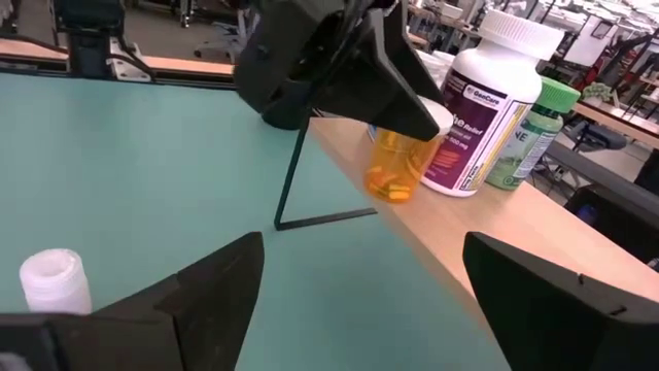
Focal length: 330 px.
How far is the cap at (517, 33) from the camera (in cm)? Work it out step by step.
True size ≈ 5.1 cm
Edges: (482, 22), (556, 47)
Size in the image = sqrt((556 - 482)^2 + (47 - 22)^2) = 78 px
Depth = focal length * true size / size in the image = 330 * 5.1 / 78 = 21.6 cm
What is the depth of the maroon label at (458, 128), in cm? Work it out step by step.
True size ≈ 7.9 cm
Edges: (435, 182), (479, 83)
Size in the image = sqrt((479 - 435)^2 + (182 - 83)^2) = 108 px
Depth = focal length * true size / size in the image = 330 * 7.9 / 108 = 24.1 cm
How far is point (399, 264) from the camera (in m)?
0.398
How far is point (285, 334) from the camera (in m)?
0.286
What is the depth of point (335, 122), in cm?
32.0
